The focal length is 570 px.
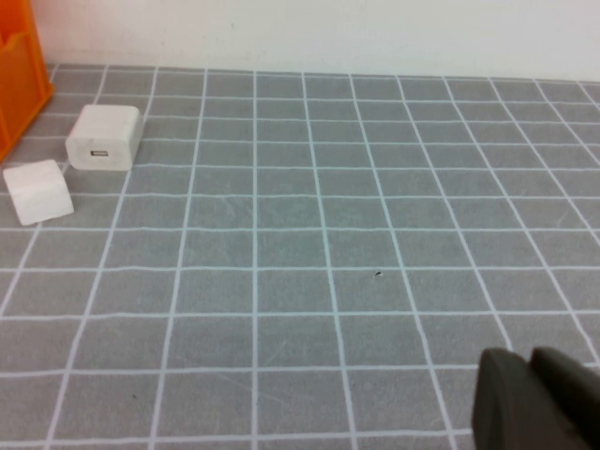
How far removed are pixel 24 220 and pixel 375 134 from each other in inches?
11.06

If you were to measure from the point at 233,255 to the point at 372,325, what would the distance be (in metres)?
0.100

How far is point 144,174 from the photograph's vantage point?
1.394 feet

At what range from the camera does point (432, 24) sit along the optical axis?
548mm

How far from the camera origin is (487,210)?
41.9 cm

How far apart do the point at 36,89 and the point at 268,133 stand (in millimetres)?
193

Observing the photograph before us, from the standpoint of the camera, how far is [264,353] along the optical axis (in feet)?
1.017

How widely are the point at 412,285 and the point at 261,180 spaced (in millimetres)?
144

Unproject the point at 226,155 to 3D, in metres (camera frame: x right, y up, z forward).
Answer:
(-0.057, 0.065, 0.451)

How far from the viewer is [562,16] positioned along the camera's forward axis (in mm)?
548

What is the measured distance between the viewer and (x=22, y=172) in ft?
1.222

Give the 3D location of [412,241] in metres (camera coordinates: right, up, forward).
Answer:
(0.078, -0.003, 0.388)

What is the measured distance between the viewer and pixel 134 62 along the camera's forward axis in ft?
1.826

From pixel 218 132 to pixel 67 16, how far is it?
0.635 feet

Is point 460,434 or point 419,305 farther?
point 419,305

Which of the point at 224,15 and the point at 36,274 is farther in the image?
the point at 224,15

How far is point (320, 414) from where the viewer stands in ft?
0.934

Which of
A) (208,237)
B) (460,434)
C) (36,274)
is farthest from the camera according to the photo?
(208,237)

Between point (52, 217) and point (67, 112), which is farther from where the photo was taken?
point (67, 112)

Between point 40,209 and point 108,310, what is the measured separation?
96 millimetres

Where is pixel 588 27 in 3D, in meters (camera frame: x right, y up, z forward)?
(0.282, 0.204, 0.556)

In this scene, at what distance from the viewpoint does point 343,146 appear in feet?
1.547

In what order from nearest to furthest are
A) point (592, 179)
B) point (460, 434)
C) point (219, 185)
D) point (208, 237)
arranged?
point (460, 434), point (208, 237), point (219, 185), point (592, 179)
